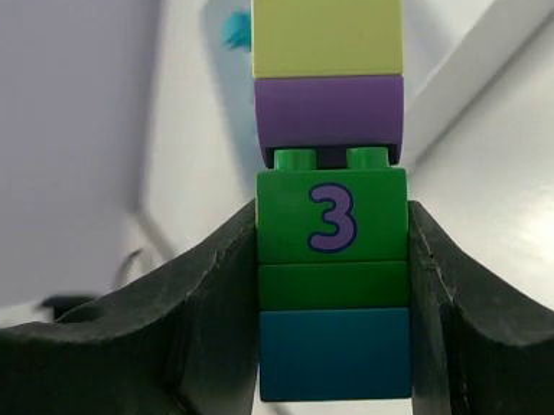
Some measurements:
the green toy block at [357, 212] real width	0.8 inches
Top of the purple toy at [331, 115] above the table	6.5 inches
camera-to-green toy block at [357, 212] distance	4.7 inches
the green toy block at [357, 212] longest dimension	1.3 inches
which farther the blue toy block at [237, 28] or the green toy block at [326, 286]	The blue toy block
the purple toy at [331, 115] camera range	4.8 inches
